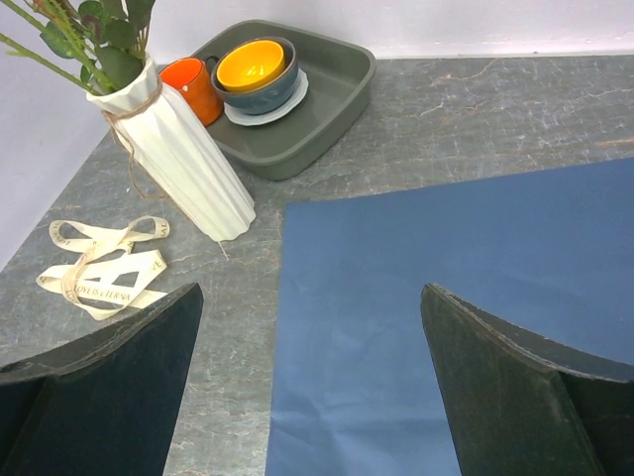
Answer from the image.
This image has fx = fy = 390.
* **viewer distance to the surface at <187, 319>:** 0.134 metres.
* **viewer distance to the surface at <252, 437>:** 0.387 metres.
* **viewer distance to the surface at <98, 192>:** 0.664 metres.
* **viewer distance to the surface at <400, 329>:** 0.405 metres.
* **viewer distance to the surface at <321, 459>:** 0.359 metres.
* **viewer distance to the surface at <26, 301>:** 0.572 metres.
